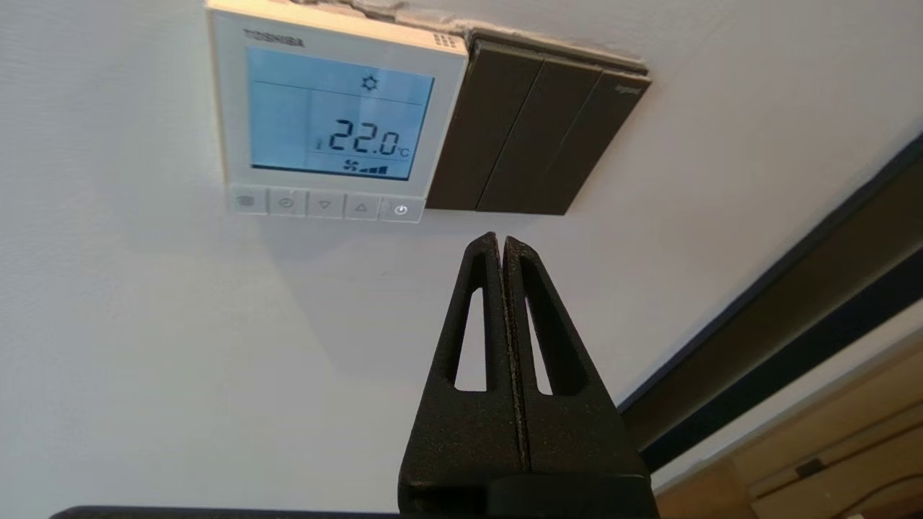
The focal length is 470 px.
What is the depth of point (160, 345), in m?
0.276
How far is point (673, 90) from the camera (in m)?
0.227
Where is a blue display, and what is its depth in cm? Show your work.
Location: (337, 110)
Edge pixels: (249, 106), (419, 135)
Size in the image = √((419 - 249)² + (135 - 106)²) = 172 px
True size ≈ 6.2 cm
Distance from the camera = focal length · true size / size in the image = 470 · 6.2 / 172 = 16.9 cm
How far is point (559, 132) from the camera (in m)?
0.212
